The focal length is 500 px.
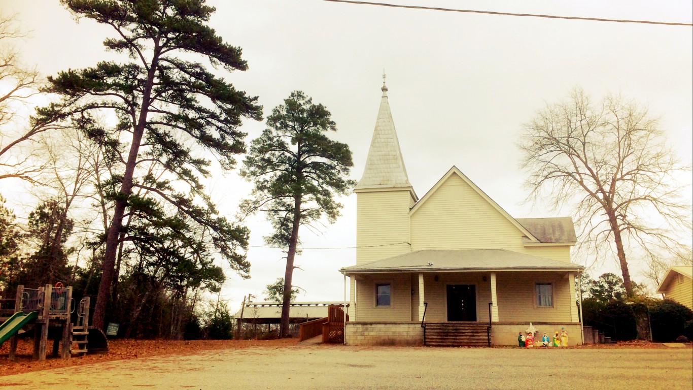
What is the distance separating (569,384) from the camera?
23.7ft

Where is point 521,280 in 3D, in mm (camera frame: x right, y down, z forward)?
(7377, 3587, 20906)

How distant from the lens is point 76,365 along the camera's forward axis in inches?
451

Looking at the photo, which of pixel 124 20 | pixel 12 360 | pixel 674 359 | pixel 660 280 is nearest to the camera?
pixel 674 359

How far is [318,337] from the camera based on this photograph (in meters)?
24.1

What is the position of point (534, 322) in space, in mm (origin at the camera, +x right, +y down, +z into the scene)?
(6712, 4538, 17688)

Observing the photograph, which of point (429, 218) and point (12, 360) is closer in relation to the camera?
point (12, 360)

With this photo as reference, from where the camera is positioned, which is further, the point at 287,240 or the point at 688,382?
the point at 287,240

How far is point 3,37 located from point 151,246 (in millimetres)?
9853

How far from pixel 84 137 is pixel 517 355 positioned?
16.3m

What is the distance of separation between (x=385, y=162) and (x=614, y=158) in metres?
10.9

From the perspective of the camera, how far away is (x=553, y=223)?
23.5 metres

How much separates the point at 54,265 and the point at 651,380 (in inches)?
932

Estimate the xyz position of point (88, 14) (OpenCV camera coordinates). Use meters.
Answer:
(-8.50, -5.94, 16.31)

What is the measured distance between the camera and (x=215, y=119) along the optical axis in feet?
61.2

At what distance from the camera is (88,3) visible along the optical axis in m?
16.2

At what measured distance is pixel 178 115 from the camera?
17.7m

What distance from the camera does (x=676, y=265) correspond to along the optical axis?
241 cm

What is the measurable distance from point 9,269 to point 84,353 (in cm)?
902

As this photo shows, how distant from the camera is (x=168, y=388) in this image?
25.9 ft

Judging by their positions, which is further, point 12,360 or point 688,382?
point 12,360

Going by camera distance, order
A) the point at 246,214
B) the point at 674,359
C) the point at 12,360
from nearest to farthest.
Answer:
the point at 674,359 < the point at 12,360 < the point at 246,214

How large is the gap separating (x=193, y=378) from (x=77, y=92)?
1145 centimetres
